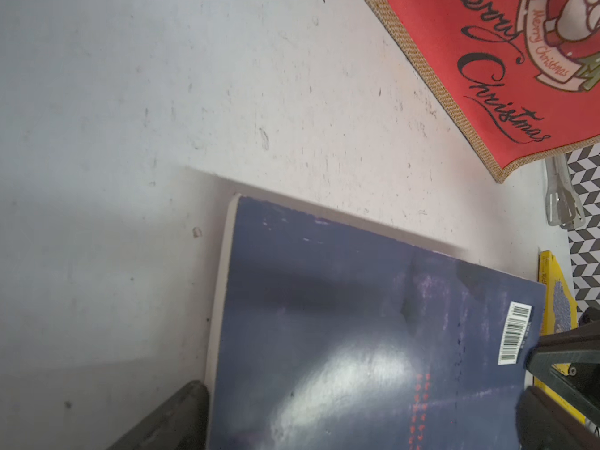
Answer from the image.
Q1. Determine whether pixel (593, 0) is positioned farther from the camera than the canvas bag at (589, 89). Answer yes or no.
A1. No

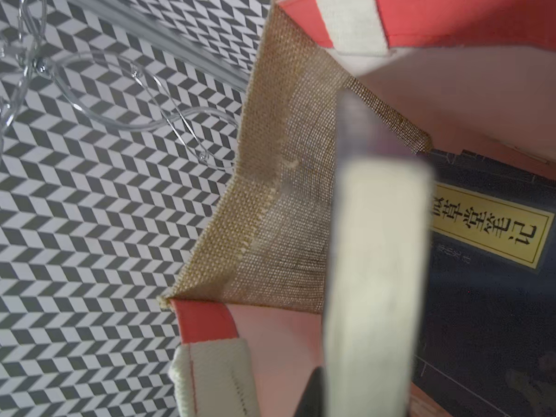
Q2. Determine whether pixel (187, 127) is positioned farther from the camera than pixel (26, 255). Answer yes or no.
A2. Yes

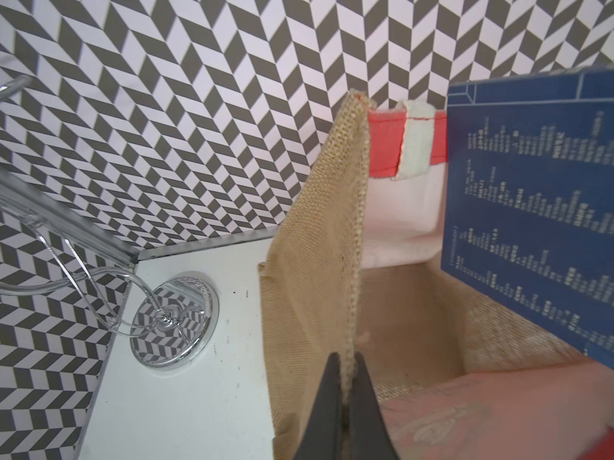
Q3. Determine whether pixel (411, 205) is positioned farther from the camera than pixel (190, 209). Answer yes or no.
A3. No

